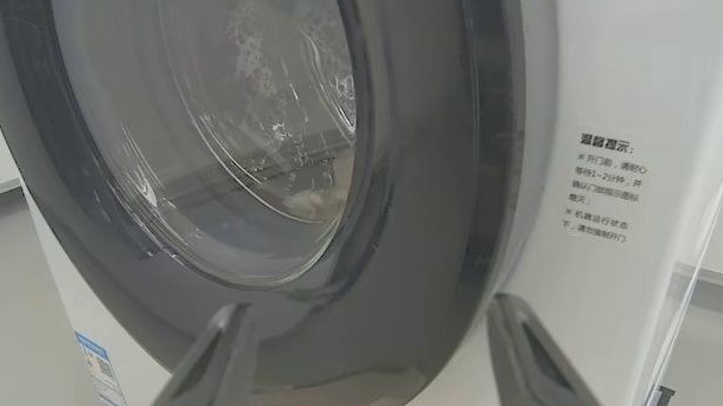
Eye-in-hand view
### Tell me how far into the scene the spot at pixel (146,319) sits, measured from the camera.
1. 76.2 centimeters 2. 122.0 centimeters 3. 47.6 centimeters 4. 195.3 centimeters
3.

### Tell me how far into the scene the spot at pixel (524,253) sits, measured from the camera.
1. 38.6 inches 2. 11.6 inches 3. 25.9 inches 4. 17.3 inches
2.

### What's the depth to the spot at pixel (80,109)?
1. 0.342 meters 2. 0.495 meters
2.

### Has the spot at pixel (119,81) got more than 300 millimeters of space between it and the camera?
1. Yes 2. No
1.

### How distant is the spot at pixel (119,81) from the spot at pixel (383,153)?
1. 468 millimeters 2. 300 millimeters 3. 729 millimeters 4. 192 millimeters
2.

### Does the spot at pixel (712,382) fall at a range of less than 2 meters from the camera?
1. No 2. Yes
2.

